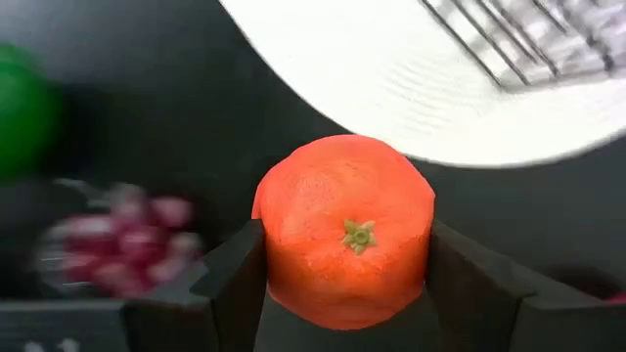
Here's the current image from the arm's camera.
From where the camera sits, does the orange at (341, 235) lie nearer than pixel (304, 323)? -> Yes
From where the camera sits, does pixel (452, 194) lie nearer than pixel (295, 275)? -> No
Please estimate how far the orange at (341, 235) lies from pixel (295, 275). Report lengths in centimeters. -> Approximately 1.7 centimetres
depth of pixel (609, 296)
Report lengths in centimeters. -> Approximately 18.9 centimetres
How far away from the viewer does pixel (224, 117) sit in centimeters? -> Approximately 17.3 centimetres
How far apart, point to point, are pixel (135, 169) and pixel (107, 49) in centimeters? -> Approximately 6.6 centimetres
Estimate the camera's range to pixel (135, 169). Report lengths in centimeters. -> Approximately 16.8 centimetres
